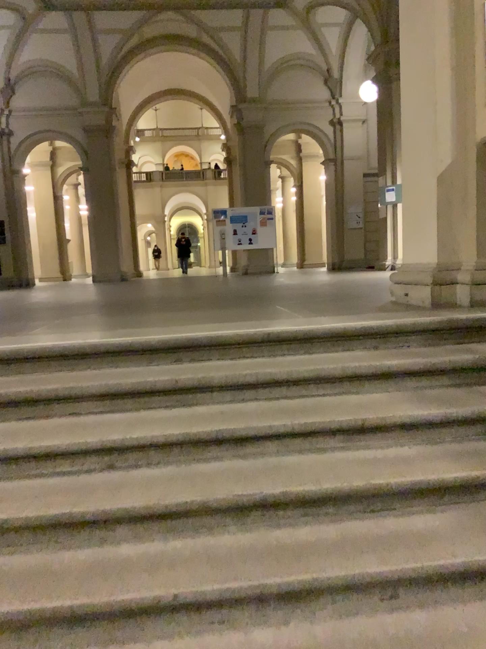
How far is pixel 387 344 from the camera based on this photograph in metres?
2.78

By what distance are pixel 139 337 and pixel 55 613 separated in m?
1.44

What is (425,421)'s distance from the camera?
7.64 feet

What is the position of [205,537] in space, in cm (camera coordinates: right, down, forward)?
(-13, 76, 185)

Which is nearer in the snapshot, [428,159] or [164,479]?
[164,479]

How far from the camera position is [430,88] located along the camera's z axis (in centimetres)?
355

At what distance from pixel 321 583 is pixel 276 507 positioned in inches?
14.7

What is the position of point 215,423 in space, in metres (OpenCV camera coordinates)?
(-0.11, 0.45, 2.27)

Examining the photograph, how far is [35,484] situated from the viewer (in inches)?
77.4

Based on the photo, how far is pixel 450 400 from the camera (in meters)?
2.35

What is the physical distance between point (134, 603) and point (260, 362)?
4.31 feet

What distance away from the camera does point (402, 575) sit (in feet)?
5.58

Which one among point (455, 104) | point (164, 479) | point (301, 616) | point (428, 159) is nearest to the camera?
point (301, 616)

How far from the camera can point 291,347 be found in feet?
9.23

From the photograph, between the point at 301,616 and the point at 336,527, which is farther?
the point at 336,527

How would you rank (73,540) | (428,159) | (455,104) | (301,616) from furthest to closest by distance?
(428,159) > (455,104) > (73,540) > (301,616)

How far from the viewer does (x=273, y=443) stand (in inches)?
87.9

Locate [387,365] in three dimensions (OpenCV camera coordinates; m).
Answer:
(0.70, 0.23, 2.57)

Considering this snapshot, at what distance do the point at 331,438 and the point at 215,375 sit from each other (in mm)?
649

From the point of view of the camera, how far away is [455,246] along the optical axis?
137 inches

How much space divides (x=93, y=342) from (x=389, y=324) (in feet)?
5.14

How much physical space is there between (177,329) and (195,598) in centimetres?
157
